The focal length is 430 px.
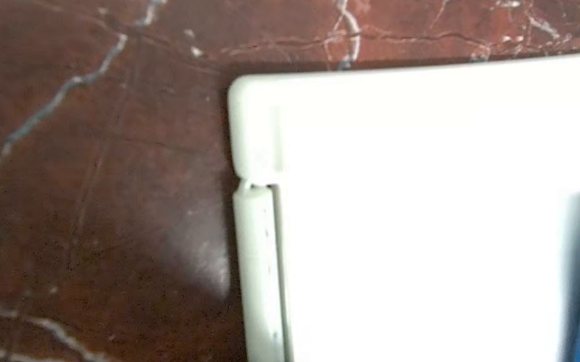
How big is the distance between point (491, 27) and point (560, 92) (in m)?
0.03

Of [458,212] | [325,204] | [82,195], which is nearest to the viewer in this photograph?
[82,195]

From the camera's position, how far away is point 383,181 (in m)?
0.10

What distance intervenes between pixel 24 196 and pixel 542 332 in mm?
153

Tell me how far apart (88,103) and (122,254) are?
1.09 inches

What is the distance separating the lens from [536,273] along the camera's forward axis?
0.14 metres

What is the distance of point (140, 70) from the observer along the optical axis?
77mm

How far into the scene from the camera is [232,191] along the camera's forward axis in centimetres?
9.1

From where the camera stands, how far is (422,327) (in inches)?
4.75

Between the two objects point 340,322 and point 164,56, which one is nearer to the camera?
point 164,56

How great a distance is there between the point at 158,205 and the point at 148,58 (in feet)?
0.09

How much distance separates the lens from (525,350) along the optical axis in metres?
0.15

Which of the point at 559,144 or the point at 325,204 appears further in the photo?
the point at 559,144

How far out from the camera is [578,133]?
0.14m

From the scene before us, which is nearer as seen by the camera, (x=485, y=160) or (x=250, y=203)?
(x=250, y=203)

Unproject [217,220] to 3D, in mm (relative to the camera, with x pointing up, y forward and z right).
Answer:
(-7, 91, -15)

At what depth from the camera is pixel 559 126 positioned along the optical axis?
5.30 inches

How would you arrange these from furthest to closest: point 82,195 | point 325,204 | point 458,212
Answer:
point 458,212 > point 325,204 > point 82,195

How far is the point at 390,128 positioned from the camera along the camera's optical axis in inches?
4.06

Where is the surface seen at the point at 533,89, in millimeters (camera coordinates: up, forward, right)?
(25, 126, 69)

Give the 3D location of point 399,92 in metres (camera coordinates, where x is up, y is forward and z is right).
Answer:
(0.020, 0.103, 0.026)

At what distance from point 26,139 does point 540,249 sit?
0.468 feet
